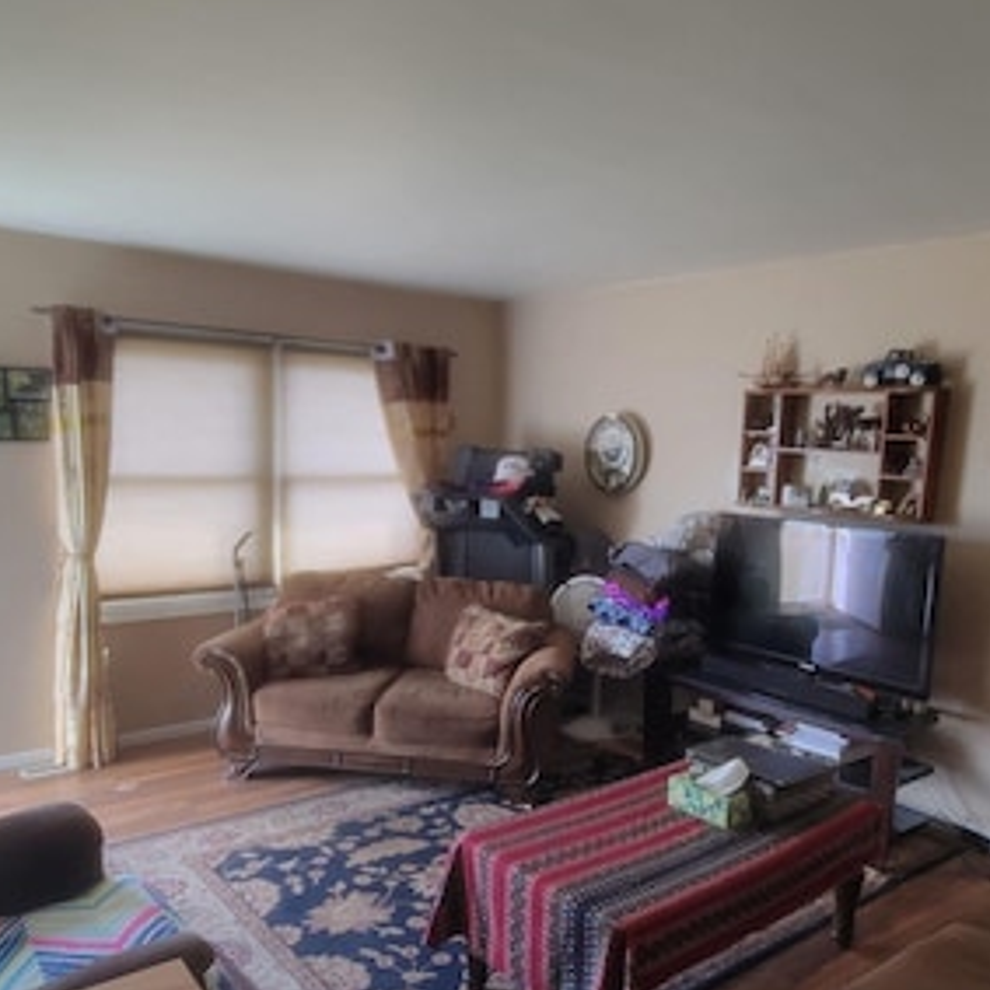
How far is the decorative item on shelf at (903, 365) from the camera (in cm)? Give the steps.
Edge pixels: (861, 368), (943, 368)
True size ≈ 31.8 cm
Size in pixels = 943 - 861 = 82 px
Focal length ≈ 890 px
Distance = focal length × true size / size in pixels = 890 × 31.8 / 82 = 345.1 cm
